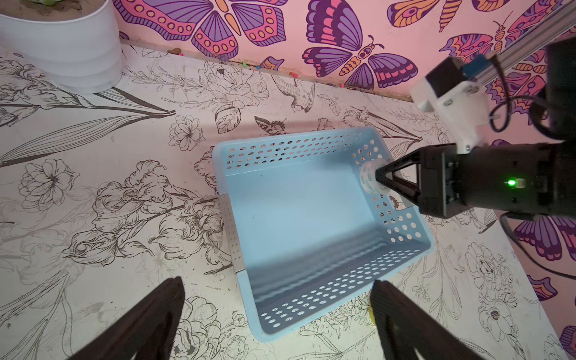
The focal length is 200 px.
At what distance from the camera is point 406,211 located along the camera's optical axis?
0.32 meters

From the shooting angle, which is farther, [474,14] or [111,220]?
[474,14]

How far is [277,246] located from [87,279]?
22.9cm

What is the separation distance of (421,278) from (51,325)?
520 mm

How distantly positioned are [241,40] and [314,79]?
20.0cm

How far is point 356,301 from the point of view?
1.034 feet

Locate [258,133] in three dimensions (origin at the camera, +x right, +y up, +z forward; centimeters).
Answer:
(-3.8, 7.5, 37.8)

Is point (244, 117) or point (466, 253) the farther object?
point (466, 253)

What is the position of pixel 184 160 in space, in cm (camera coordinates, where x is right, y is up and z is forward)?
(-14.7, 2.3, 31.7)

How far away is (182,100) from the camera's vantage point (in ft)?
1.17

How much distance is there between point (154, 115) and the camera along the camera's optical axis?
12.96 inches

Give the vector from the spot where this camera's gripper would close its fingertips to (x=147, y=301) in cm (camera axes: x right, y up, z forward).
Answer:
(-5.0, 0.6, -1.8)

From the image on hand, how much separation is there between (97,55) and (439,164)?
16.34 inches

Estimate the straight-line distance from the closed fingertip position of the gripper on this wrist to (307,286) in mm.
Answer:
231

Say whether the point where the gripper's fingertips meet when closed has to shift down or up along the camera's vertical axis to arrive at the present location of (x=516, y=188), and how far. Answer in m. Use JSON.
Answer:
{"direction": "up", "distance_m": 0.042}

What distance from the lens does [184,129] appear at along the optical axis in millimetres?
336

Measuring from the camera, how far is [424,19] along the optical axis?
1.411 feet

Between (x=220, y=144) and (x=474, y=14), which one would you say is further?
(x=474, y=14)

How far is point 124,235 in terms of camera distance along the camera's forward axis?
25.6 cm

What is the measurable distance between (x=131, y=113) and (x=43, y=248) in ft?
0.64

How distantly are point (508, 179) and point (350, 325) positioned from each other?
10.23 inches

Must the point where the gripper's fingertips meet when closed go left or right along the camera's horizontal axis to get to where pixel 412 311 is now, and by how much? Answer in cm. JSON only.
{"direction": "right", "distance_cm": 4.7}

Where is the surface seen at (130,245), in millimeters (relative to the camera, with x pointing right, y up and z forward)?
(-186, -81, 253)

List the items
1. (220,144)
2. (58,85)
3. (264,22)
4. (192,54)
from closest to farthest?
(220,144), (58,85), (264,22), (192,54)

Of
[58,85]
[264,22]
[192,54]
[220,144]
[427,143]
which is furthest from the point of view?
[427,143]

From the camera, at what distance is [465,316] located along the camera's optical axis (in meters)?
0.37

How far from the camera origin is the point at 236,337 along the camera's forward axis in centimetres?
25.2
